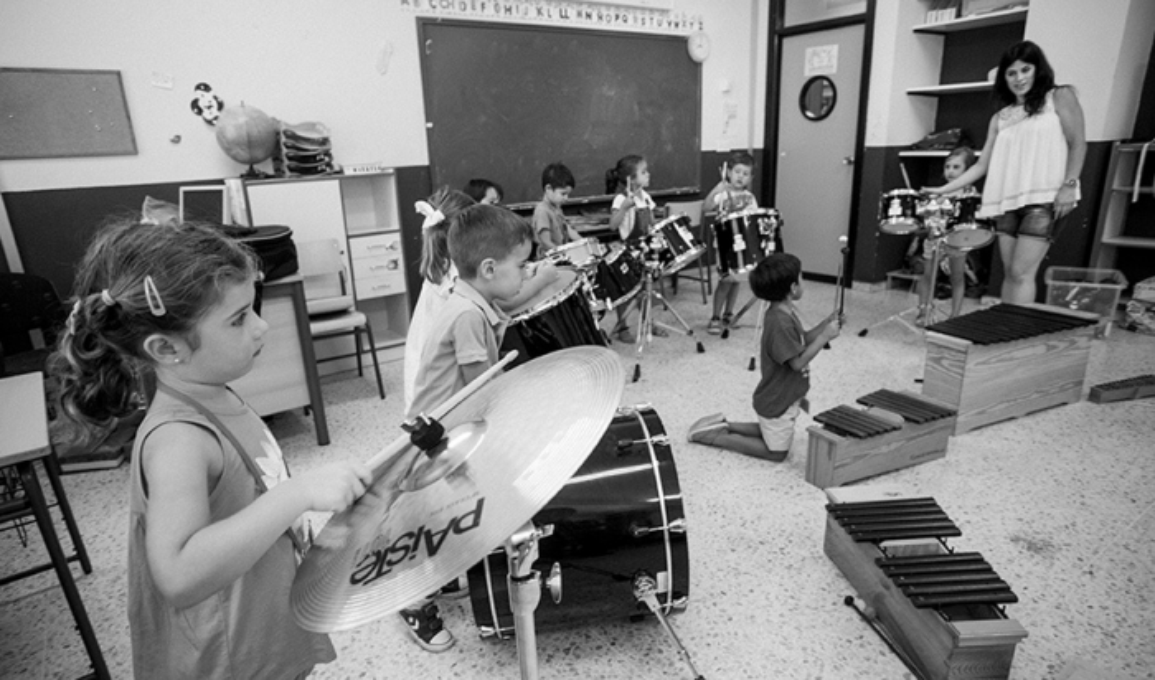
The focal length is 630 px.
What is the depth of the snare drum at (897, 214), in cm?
366.6
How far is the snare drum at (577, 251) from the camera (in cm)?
311.3
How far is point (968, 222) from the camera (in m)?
3.557
